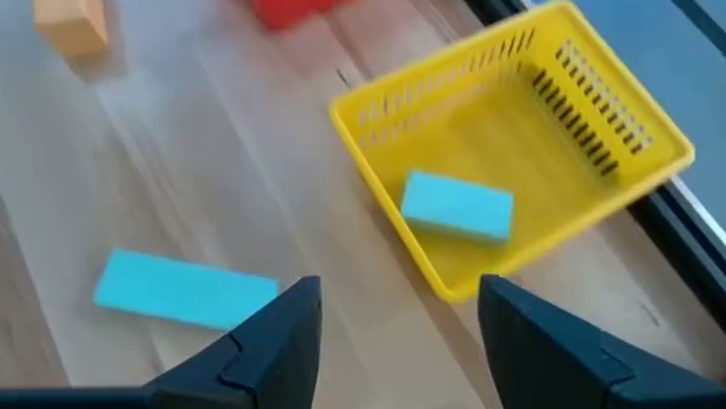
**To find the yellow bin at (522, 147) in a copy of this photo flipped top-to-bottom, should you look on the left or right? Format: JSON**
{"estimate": "right"}

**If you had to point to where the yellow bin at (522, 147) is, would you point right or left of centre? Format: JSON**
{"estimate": "right"}

